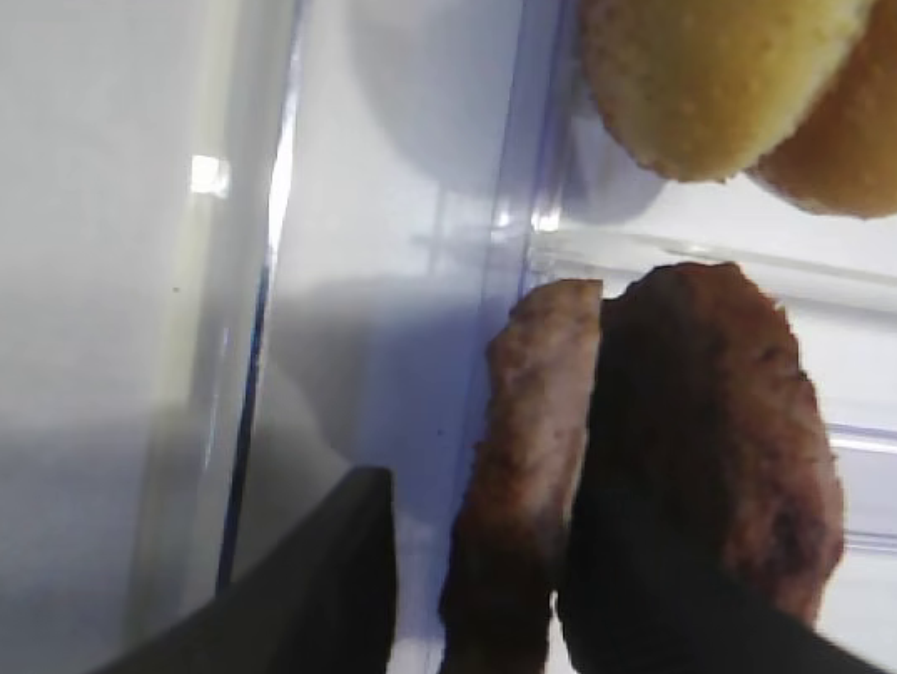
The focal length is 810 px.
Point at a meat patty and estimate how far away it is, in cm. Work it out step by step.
Pixel: (508, 539)
Edge pixels: (459, 514), (566, 533)
Apparent size = √((566 - 459)² + (533 - 514)²) = 109 px
Real size ≈ 1.5 cm
Depth = focal length · real size / apparent size = 810 · 1.5 / 109 = 11.1 cm
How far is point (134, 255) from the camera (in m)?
0.175
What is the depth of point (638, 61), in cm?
13.6
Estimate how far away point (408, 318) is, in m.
0.192
